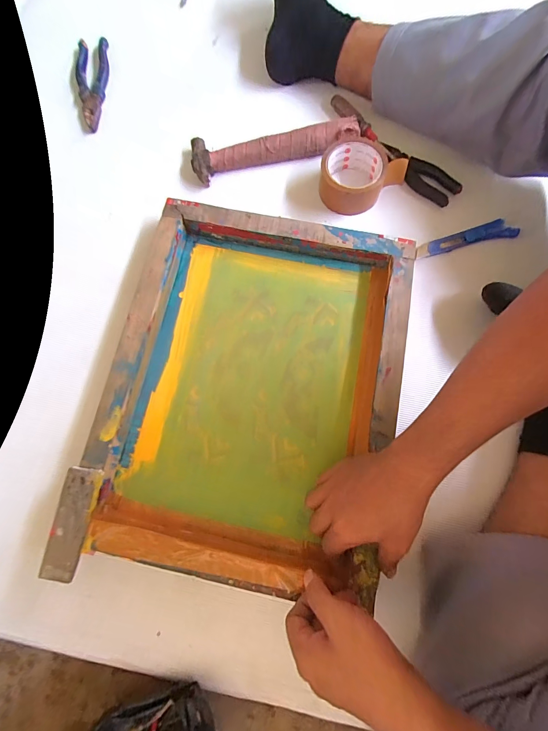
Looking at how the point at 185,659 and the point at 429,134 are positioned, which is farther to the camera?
the point at 429,134

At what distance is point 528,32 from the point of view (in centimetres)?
37.2

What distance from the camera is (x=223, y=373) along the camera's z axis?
44.5 cm

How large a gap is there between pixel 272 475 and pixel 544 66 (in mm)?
569

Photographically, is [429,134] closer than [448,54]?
No

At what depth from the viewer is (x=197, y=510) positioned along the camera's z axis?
1.330ft

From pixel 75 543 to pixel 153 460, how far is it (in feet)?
0.372

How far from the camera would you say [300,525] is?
400 millimetres

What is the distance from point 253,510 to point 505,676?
265mm

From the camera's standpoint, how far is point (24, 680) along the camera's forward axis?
16.30 inches

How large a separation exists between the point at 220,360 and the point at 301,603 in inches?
11.37

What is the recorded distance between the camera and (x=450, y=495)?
40.0 centimetres

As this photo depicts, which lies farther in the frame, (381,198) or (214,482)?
(381,198)

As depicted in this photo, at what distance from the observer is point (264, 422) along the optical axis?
0.435 metres

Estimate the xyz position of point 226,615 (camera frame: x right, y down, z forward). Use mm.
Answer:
(-57, 298, 402)

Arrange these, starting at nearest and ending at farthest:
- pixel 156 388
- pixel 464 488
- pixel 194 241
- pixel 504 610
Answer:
pixel 504 610 < pixel 464 488 < pixel 156 388 < pixel 194 241

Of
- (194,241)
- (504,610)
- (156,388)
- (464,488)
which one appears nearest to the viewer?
(504,610)

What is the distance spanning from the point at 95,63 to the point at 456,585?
0.916 meters

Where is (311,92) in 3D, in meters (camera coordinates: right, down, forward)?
(0.059, -0.438, 0.532)

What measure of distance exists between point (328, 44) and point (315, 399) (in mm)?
580

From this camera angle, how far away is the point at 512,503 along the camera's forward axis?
0.357m

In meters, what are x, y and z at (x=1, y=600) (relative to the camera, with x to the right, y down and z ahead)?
(-0.326, 0.280, 0.406)

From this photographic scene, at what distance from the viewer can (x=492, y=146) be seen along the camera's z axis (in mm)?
454
